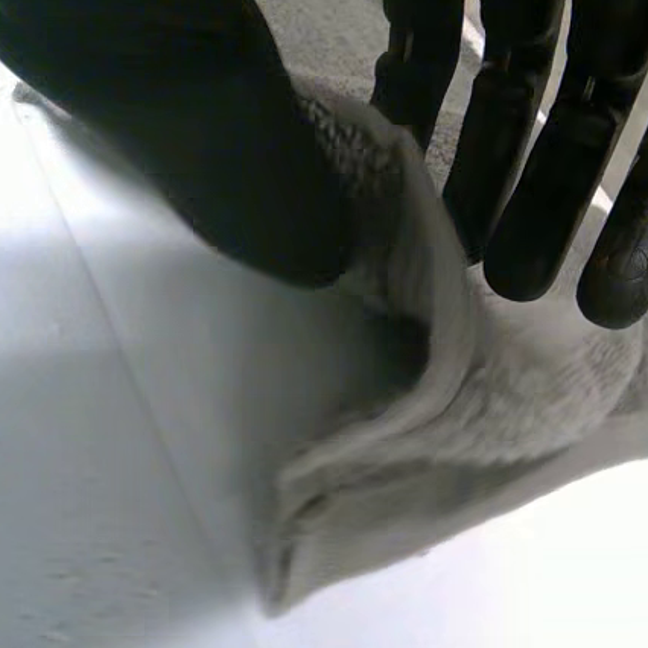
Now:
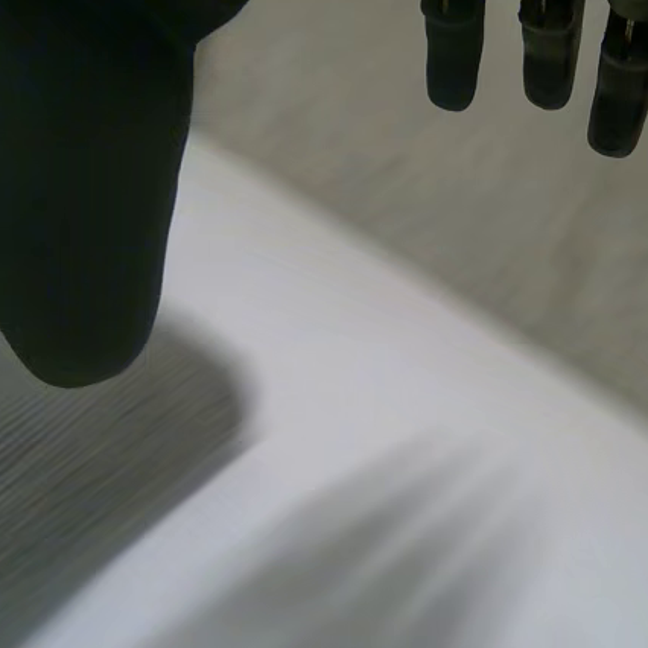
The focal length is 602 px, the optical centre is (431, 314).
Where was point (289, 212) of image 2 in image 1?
out of view
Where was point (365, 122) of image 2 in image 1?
out of view
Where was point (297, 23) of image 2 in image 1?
out of view
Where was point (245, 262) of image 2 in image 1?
out of view
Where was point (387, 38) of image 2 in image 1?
out of view
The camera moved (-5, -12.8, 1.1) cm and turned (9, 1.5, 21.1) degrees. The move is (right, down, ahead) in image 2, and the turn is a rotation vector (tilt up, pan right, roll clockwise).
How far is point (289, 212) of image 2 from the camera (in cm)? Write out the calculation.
In image 1: out of view, so can't triangulate
Estimated depth ≈ 64.8 cm
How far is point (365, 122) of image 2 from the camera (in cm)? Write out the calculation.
In image 1: out of view, so can't triangulate
Estimated depth ≈ 72.5 cm
